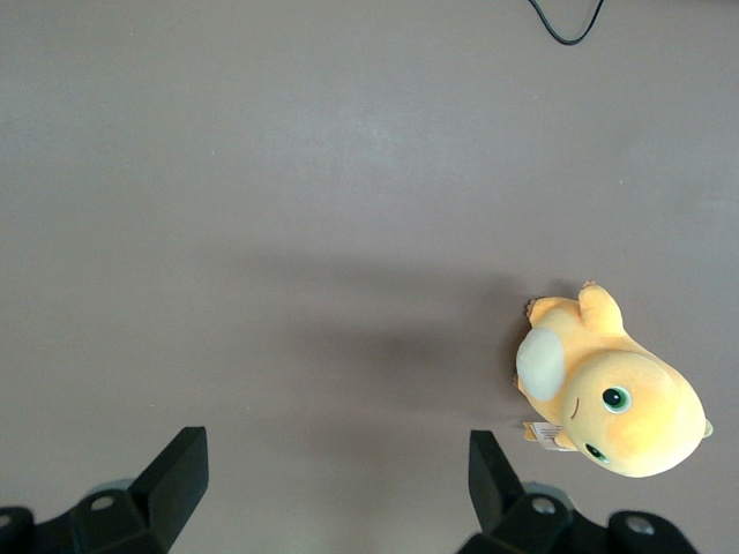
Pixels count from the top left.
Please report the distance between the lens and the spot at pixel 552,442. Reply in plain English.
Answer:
59.9 cm, roughly.
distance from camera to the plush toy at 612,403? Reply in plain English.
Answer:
46.5 cm, roughly.
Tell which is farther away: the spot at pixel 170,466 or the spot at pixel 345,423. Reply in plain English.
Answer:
The spot at pixel 345,423 is the more distant one.
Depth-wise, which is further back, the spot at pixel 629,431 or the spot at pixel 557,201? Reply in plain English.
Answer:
The spot at pixel 557,201 is farther.
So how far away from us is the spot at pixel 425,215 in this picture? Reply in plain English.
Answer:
Approximately 56.0 cm.
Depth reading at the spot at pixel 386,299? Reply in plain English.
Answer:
Around 58.3 cm.
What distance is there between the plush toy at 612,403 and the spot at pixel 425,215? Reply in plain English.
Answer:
I'd say 28.6 cm.
